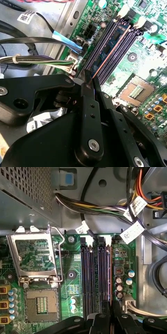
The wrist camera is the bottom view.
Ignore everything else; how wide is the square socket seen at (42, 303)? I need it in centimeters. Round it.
4 cm
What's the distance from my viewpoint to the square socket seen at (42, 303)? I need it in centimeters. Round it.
19 cm
